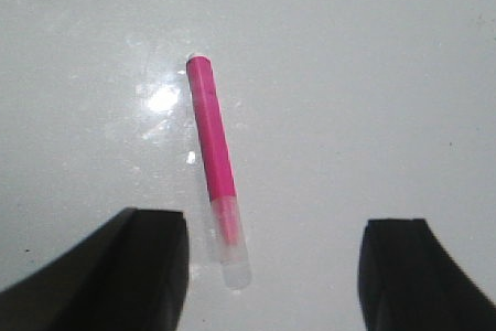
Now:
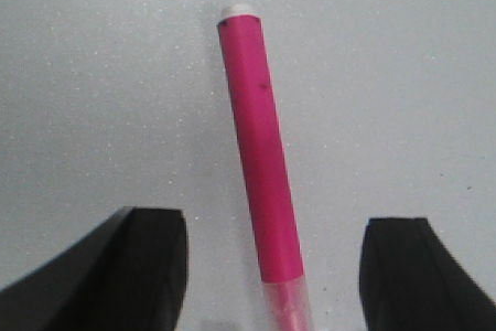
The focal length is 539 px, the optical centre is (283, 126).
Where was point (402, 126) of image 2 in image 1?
[296, 119]
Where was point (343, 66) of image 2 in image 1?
[260, 88]
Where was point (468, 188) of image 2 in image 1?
[338, 153]
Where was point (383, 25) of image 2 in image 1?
[282, 67]
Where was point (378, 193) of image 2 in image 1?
[283, 156]
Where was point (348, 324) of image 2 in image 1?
[266, 233]
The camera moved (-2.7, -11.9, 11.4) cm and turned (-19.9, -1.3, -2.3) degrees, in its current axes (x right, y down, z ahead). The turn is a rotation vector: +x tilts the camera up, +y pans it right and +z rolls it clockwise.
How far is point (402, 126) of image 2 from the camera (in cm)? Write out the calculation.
Same point in image 1: (296, 119)
Lens distortion: small
With the camera's turn undone = (296, 119) rotated by (19.9, 1.3, 2.3) degrees = (314, -76)
Disparity in y = -76 - 126 = -202 px
Pixels from centre = -76 - 126 = -202 px
Depth = (focal length * move down - pixels from centre * move ahead) / disparity = (539 * (-11.9) - (-202) * 11.4) / (-202) = (-6414.1 - (-2302.8)) / (-202) = -4111.3 / (-202) = 20.4 cm
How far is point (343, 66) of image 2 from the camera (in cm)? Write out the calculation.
Same point in image 1: (260, 88)
Lens distortion: small
With the camera's turn undone = (260, 88) rotated by (19.9, 1.3, 2.3) degrees = (277, -114)
Disparity in y = -114 - 66 = -180 px
Pixels from centre = -114 - 126 = -240 px
Depth = (focal length * move down - pixels from centre * move ahead) / disparity = (539 * (-11.9) - (-240) * 11.4) / (-180) = (-6414.1 - (-2736)) / (-180) = -3678.1 / (-180) = 20.4 cm
